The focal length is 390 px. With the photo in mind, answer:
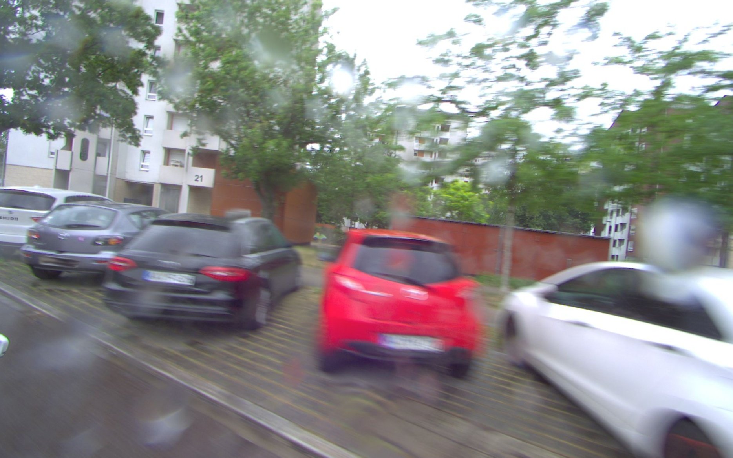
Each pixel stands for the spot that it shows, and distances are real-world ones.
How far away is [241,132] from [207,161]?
18.1 metres

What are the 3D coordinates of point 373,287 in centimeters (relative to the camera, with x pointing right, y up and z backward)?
(7, -54, -363)

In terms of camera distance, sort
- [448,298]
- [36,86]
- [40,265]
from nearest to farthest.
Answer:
[448,298], [40,265], [36,86]

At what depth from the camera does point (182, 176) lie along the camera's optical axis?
2978cm

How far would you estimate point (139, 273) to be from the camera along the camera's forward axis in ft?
14.0

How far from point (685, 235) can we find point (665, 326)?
11.7 metres

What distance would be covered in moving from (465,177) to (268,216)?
8241 millimetres

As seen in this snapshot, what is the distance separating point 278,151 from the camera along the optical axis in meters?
12.3

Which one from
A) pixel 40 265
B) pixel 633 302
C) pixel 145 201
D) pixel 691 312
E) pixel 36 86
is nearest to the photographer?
pixel 691 312

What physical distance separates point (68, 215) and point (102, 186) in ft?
91.2

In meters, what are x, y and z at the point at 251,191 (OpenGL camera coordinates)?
(-5.01, 1.57, -17.03)

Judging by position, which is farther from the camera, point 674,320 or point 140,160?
point 140,160

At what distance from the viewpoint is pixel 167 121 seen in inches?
1184

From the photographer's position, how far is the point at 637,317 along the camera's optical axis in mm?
2867

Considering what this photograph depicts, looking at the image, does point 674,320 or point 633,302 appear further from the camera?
point 633,302

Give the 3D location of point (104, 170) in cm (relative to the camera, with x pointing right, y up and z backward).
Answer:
(-1935, 418, -2906)

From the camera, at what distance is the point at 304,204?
20415 millimetres

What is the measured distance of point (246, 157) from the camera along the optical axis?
13503 mm

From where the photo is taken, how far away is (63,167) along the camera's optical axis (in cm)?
2790

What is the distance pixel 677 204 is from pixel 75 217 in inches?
577

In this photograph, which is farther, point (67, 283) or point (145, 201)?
point (145, 201)

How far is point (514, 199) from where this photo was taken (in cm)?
958

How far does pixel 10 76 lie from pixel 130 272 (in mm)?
14707
